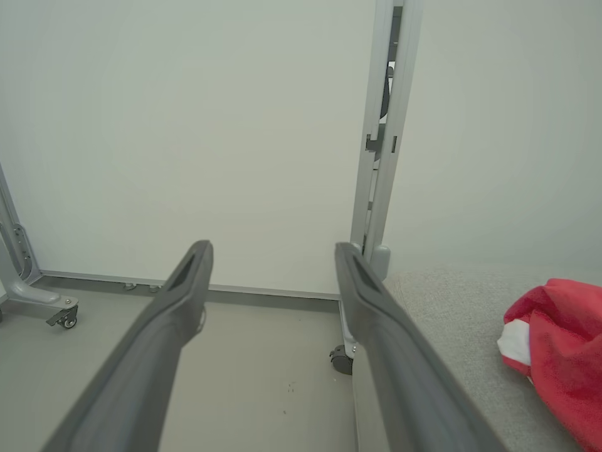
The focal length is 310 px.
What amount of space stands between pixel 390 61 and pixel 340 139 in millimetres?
176

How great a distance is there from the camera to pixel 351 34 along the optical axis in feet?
2.003

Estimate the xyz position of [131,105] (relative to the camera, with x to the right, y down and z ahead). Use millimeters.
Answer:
(-392, -281, 664)

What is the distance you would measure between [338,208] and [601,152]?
54.0 centimetres

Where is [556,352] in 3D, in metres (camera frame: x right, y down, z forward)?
(0.193, 0.096, 0.251)

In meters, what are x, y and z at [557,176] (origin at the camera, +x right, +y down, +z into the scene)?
(0.538, -0.104, 0.701)

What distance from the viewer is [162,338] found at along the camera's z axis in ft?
0.231

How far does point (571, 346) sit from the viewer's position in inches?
9.70

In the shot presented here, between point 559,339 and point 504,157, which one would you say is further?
point 504,157

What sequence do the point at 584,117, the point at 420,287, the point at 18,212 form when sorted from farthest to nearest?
the point at 18,212
the point at 584,117
the point at 420,287

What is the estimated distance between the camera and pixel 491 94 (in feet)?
2.110

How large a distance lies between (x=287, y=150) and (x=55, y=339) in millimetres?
775

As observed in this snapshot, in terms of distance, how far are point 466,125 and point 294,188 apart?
378 mm

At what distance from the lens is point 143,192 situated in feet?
2.466

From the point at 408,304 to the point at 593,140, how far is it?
1.891ft

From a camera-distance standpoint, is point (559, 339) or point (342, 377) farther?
point (342, 377)

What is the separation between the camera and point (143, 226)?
792 mm

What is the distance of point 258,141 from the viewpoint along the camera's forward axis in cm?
69.6

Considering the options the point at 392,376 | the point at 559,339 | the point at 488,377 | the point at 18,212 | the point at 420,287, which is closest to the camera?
the point at 392,376

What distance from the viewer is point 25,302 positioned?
741 millimetres

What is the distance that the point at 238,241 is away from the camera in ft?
2.622

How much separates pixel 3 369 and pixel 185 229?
54.6cm

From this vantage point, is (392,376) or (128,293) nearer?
(392,376)
